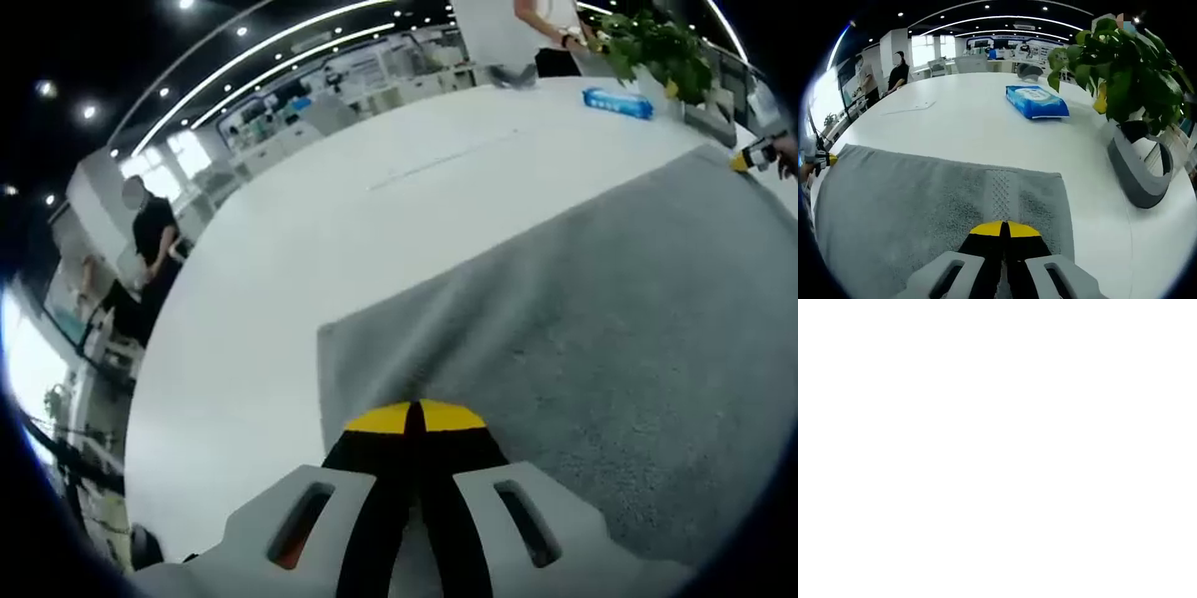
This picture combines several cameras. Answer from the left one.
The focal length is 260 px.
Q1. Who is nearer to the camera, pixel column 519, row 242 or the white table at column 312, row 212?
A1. pixel column 519, row 242

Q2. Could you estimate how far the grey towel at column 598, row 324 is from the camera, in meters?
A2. 0.112 meters

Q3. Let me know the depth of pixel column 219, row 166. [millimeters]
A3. 1784 millimeters

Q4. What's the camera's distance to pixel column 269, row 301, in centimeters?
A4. 22.0 centimeters

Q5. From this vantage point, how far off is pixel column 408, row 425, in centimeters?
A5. 9.7 centimeters

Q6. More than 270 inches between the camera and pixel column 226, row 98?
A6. no

